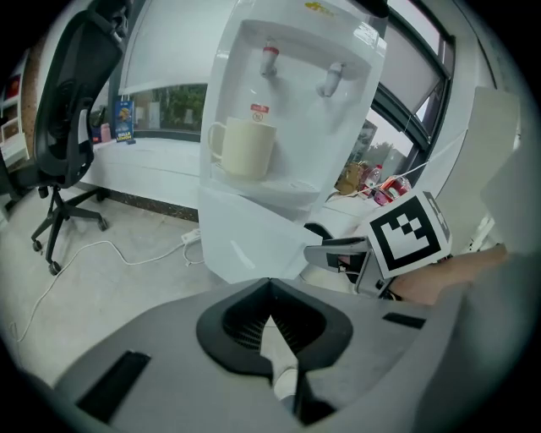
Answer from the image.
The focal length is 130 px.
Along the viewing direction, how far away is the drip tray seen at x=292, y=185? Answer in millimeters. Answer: 257 mm
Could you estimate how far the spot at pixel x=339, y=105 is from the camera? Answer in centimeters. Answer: 19 cm
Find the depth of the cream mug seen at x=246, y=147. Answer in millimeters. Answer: 176 mm
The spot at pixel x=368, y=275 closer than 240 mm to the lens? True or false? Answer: true
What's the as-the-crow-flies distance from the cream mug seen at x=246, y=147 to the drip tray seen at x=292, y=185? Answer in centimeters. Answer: 12 cm
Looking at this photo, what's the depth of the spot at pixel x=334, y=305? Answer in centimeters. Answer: 6 cm
